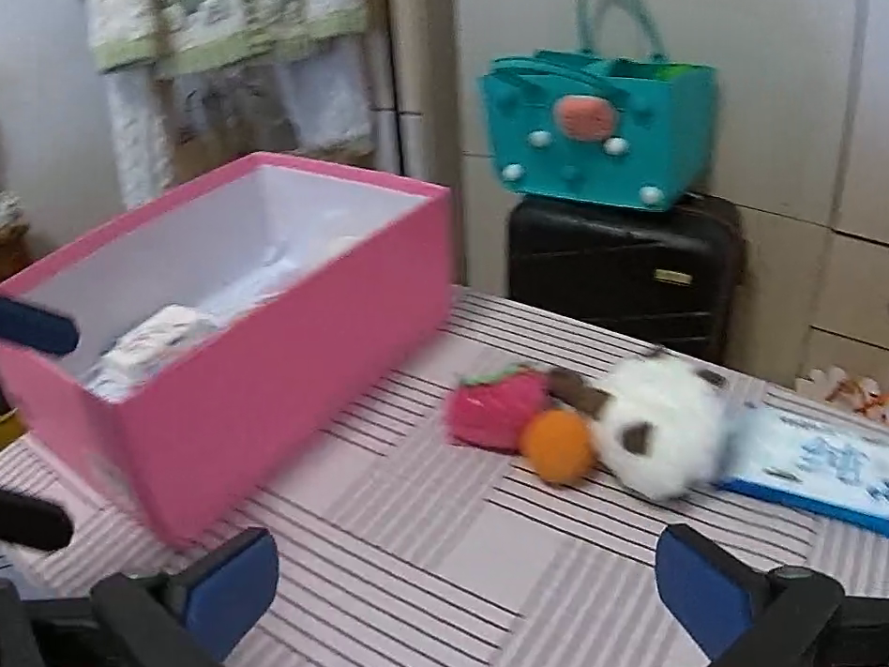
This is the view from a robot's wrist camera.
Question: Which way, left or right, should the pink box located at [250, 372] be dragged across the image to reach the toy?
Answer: Right.

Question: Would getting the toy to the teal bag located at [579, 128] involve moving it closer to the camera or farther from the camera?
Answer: Farther.

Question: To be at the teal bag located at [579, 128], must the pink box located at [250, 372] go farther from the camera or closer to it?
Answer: Farther.

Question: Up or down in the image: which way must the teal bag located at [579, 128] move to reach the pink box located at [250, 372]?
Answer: Down.

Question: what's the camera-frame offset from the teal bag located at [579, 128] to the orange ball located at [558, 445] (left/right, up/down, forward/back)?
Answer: Left: 4.3 inches, then down: 15.6 inches, then back: 21.7 inches.

